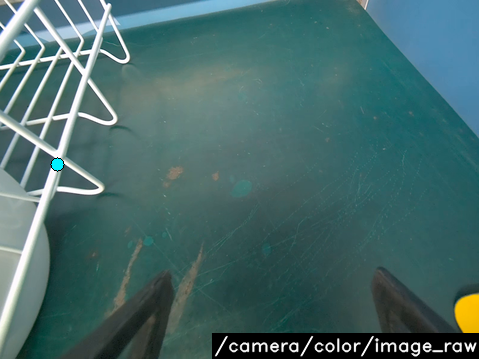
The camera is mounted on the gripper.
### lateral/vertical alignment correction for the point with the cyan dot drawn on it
Left 13.5 cm, then up 2.7 cm

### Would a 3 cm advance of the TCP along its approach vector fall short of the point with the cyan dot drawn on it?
Yes

